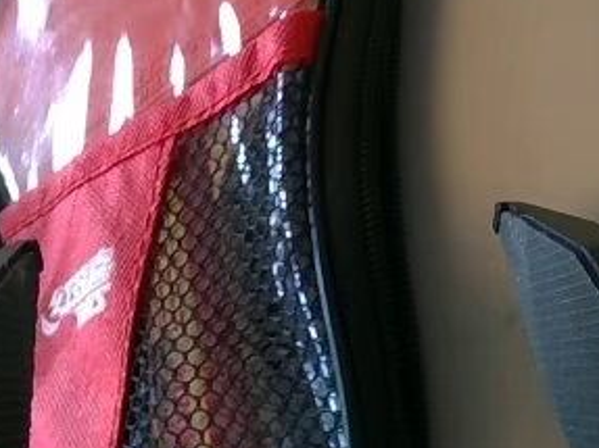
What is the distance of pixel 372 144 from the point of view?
17.4 cm

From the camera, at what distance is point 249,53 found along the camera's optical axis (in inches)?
7.22

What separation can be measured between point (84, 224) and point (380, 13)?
8.9 centimetres

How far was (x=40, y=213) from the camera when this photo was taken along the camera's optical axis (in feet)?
0.733

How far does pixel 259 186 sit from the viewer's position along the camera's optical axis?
17.2 centimetres

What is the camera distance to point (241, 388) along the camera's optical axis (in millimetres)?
163

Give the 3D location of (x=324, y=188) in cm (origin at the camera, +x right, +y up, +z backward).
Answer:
(0.5, 0.7, -16.3)

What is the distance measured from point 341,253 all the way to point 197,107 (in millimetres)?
55

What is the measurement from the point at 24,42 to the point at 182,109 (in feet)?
0.308

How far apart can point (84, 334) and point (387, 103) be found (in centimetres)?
8.9

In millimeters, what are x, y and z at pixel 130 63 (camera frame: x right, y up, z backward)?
(-45, 43, -215)

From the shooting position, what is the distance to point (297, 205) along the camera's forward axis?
165 mm

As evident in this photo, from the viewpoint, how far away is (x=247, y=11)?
191mm

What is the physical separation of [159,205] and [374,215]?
5.1 cm

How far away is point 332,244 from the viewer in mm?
159

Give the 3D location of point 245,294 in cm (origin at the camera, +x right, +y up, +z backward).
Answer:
(-1.1, -1.4, -16.7)

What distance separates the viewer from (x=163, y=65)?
0.675ft

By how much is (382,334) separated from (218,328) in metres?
0.034
